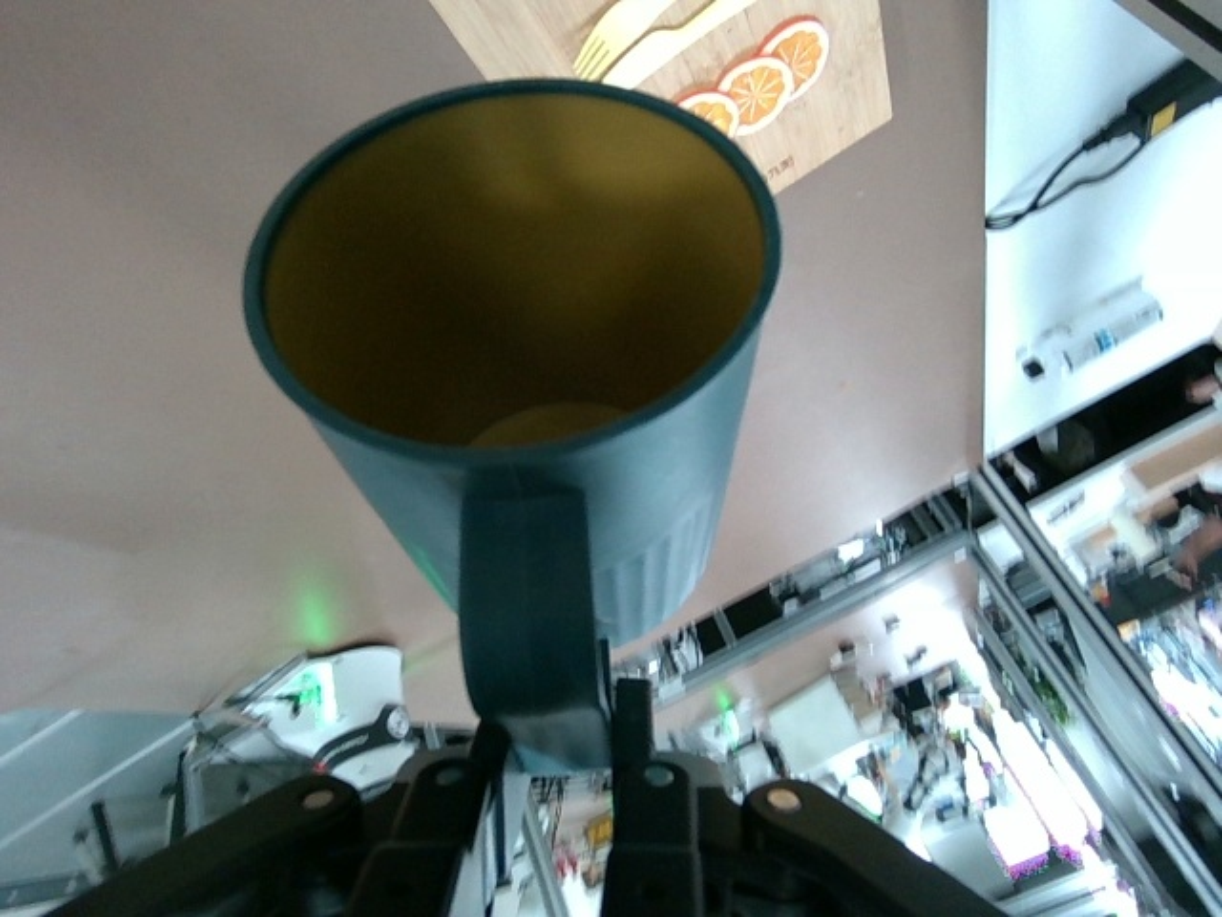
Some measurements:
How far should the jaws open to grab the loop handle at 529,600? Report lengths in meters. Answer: Approximately 0.018 m.
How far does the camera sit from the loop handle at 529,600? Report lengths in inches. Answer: About 3.9 in from the camera.
